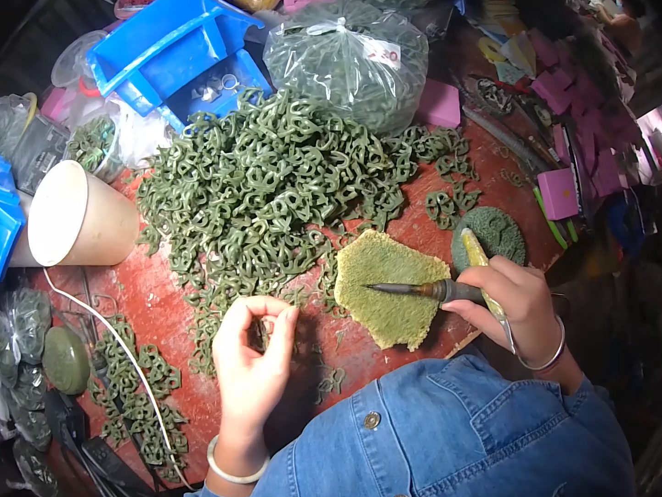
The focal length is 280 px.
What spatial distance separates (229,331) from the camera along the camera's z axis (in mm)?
219

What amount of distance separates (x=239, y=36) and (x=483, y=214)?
35.1cm

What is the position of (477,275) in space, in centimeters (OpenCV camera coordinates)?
(13.6, 2.3, 23.6)

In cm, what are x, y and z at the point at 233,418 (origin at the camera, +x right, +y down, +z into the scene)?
(-8.3, 14.8, 20.4)

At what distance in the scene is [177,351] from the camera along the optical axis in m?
0.289

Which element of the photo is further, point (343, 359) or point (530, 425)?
point (343, 359)

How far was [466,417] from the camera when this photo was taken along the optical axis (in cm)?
18.0

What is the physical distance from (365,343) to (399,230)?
0.134m

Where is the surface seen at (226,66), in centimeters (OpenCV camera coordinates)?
(-14.0, -26.1, 31.9)

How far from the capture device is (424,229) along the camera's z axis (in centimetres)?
32.5

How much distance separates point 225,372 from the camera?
20.8 cm

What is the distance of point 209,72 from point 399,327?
405 mm

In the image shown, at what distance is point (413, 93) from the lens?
26.6 centimetres

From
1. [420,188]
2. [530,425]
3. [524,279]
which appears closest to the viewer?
[530,425]

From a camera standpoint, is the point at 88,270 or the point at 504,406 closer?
the point at 504,406

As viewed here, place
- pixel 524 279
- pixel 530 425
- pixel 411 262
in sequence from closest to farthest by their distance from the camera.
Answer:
pixel 530 425
pixel 524 279
pixel 411 262

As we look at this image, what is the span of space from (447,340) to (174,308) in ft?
1.088

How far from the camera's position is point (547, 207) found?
31.5 centimetres

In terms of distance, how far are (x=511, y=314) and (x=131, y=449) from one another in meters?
0.518

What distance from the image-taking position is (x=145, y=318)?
11.44 inches

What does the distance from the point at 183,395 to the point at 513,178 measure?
53.1 centimetres

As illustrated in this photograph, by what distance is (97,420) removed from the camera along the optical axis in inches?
10.21

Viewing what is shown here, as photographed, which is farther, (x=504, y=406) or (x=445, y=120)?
(x=445, y=120)
